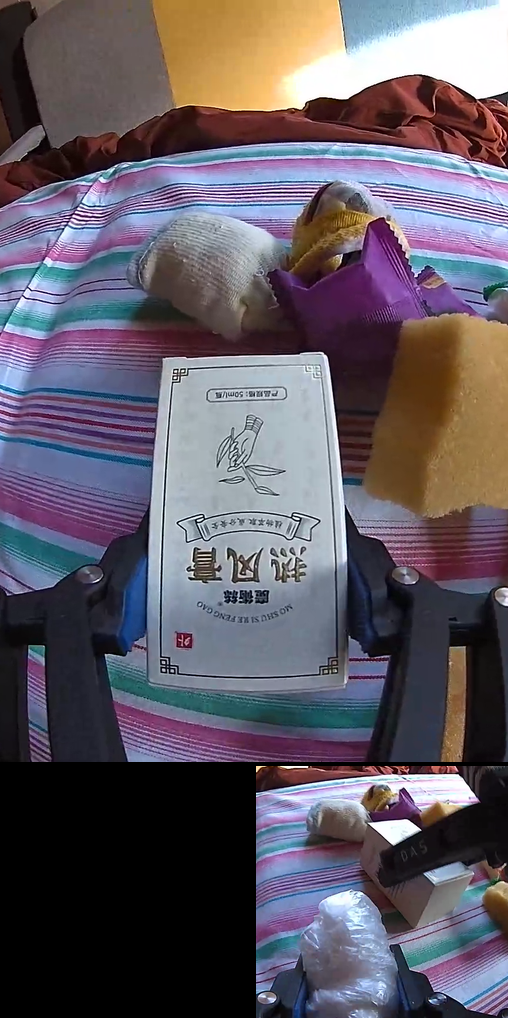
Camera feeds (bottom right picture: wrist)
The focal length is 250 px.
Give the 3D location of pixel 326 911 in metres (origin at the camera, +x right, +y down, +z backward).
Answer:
(-0.022, 0.008, -0.097)

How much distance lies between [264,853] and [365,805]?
0.478 ft

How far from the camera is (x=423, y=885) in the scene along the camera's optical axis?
18.7 cm

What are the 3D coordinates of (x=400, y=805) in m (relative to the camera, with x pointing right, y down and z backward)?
(0.022, -0.099, -0.275)

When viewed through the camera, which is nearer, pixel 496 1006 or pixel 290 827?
pixel 496 1006

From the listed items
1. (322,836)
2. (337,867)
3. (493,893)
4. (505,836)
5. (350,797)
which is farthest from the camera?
(350,797)

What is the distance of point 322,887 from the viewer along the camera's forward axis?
237 mm

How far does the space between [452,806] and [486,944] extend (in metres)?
0.16

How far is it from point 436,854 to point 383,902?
0.12 meters

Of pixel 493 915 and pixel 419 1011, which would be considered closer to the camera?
pixel 419 1011

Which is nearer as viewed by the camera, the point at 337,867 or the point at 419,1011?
the point at 419,1011

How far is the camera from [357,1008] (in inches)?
2.95

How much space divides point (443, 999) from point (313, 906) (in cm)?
16.6

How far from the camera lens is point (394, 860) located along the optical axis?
0.469ft

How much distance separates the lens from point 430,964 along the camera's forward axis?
0.19 meters

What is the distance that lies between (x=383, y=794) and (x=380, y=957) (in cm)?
26.0

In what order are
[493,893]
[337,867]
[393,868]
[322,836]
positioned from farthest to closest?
[322,836], [337,867], [493,893], [393,868]

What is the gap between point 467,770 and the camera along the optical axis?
0.11m

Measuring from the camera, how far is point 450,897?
8.15 inches

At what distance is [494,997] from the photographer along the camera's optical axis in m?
0.17

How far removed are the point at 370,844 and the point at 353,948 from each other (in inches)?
6.27

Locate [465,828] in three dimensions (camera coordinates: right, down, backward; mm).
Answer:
(38, -28, -104)

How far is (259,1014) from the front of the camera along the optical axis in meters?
0.06
